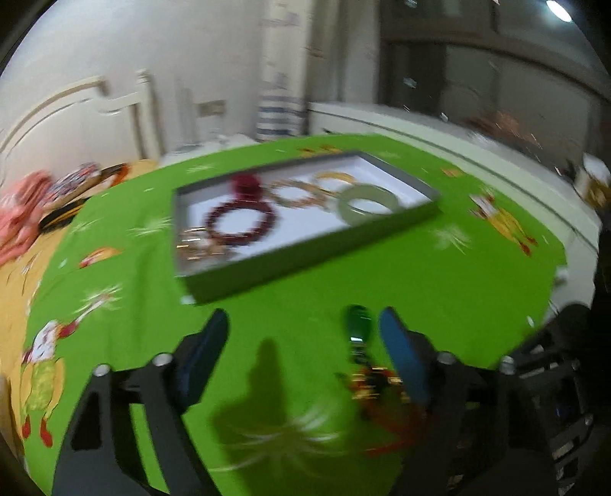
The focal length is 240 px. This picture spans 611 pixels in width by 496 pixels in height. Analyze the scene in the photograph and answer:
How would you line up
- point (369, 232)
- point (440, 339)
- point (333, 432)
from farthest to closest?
point (369, 232) → point (440, 339) → point (333, 432)

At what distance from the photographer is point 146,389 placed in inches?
2.01

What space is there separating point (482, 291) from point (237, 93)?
1.51 meters

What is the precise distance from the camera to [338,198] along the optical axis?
260 millimetres

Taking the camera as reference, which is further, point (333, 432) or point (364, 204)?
point (364, 204)

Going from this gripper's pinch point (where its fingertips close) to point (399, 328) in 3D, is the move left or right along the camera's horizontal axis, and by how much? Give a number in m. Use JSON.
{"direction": "right", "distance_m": 0.042}

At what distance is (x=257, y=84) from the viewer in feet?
3.83

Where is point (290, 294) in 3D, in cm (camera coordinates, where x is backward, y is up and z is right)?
(-18.1, -3.4, -1.1)

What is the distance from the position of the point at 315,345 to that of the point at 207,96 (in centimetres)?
146.8

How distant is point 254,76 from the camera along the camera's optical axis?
112.8 centimetres

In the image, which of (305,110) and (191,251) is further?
(305,110)

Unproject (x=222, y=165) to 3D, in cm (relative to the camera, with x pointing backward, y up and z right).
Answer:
(-40.8, 16.2, -15.6)

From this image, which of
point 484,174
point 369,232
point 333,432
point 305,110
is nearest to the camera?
point 333,432

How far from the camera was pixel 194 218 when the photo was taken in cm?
25.9

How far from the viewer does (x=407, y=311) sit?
16.5 centimetres

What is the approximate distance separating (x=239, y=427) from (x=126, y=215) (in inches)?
13.12

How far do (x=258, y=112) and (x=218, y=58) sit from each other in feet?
1.51

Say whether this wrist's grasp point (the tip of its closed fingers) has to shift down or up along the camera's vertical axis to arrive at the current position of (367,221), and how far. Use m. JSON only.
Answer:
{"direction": "up", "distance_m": 0.062}

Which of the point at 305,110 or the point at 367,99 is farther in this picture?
the point at 367,99

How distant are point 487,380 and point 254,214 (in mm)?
257

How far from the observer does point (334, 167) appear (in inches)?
14.20

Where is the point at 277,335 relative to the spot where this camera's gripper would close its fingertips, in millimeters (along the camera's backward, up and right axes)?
(-23, -23, -18)

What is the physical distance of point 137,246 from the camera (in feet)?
0.73

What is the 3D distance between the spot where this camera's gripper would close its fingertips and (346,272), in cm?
7.8

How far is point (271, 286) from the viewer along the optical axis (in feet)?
0.61

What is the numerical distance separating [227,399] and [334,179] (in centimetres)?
30.4

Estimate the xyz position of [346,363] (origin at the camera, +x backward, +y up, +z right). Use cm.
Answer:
(-13.7, -7.2, 2.6)
